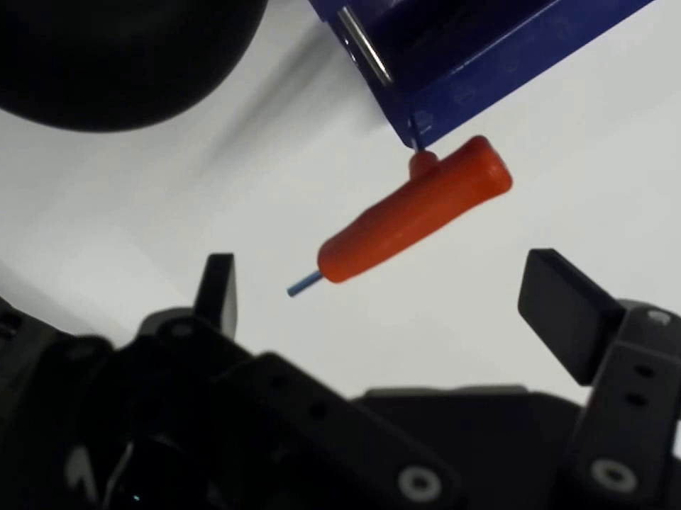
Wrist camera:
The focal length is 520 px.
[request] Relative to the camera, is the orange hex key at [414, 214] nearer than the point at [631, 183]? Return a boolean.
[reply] True
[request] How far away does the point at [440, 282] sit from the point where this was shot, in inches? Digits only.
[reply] 15.5
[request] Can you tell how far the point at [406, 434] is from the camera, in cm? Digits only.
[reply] 7.4
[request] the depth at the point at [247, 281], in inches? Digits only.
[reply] 14.5
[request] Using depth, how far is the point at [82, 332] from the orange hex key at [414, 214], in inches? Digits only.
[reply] 10.7
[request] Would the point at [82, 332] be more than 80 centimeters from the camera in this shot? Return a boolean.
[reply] False
